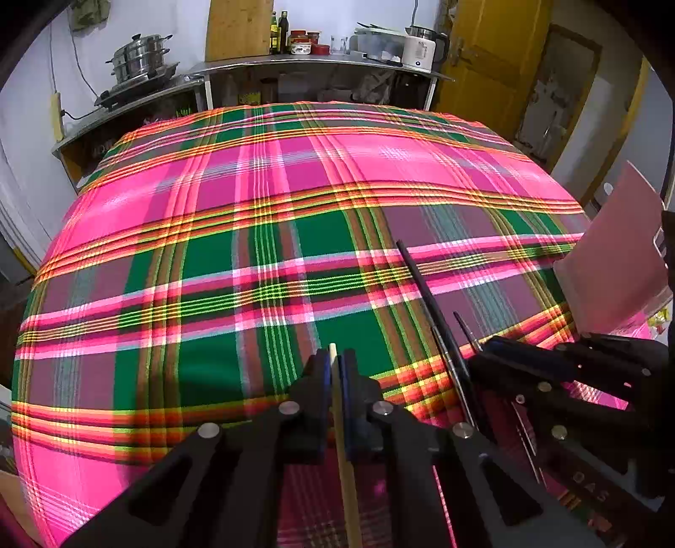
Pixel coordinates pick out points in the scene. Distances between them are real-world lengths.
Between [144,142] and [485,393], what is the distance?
0.478 meters

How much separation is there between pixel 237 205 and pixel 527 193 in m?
0.348

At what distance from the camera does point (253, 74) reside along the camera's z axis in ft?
2.904

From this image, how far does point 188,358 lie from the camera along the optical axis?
0.118 meters

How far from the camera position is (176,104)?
2.229 ft

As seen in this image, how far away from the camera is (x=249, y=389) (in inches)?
4.50

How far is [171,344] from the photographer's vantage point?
121 millimetres

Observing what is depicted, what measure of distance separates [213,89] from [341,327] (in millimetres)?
1132

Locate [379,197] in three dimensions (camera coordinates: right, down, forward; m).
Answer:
(0.036, -0.072, 0.192)

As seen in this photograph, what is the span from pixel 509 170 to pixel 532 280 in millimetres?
223

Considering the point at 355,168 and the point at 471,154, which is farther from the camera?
the point at 471,154

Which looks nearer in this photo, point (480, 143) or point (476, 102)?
point (480, 143)

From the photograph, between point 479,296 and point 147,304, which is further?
point 479,296

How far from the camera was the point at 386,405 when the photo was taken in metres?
0.080

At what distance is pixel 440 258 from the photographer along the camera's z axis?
0.169m

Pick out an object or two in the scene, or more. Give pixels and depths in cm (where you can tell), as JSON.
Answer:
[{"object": "pink holder", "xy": [620, 261]}, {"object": "pale wooden chopstick", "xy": [346, 476], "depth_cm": 9.2}, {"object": "yellow door", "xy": [494, 55]}, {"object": "black chopstick", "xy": [426, 299], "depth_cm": 15.1}, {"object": "kettle", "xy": [422, 47]}]

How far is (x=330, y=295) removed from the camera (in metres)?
0.146

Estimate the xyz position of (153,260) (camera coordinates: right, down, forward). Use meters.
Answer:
(-0.125, -0.020, 0.149)
